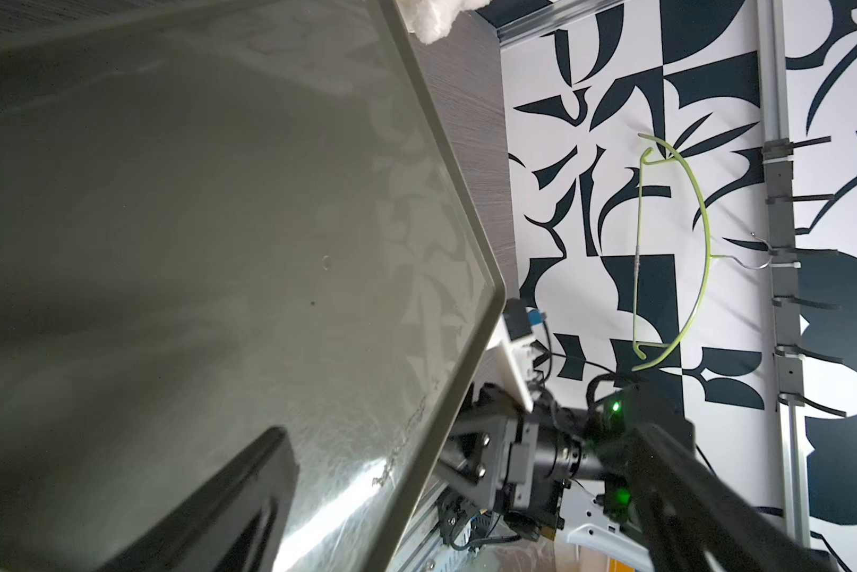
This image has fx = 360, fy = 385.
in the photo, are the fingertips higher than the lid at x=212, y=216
No

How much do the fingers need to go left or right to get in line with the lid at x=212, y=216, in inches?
Left 2.9 inches

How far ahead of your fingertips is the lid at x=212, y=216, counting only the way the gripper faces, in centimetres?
3.9 centimetres

